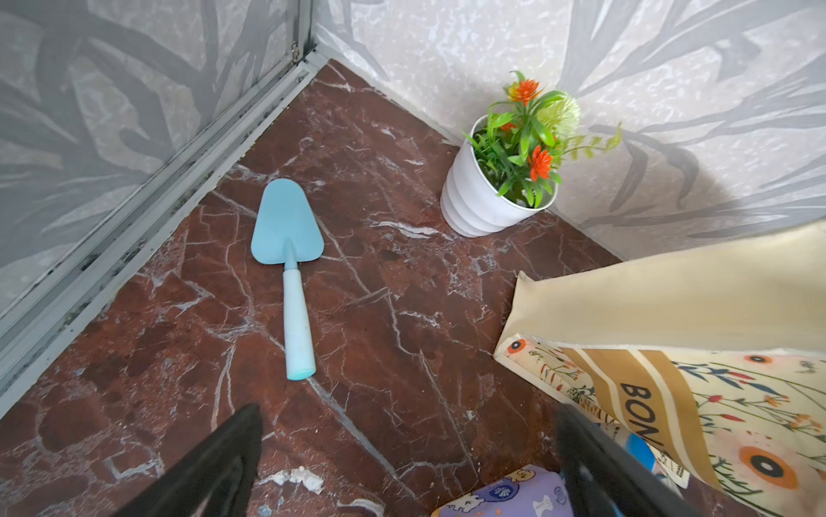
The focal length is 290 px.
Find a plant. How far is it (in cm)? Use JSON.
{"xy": [526, 141], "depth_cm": 27.6}
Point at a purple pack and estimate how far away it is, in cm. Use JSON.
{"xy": [529, 492], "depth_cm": 28.4}
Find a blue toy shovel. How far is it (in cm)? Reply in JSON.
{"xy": [288, 241], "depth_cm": 31.8}
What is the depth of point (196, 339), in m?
0.266
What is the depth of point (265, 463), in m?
0.255
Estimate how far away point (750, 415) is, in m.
0.217
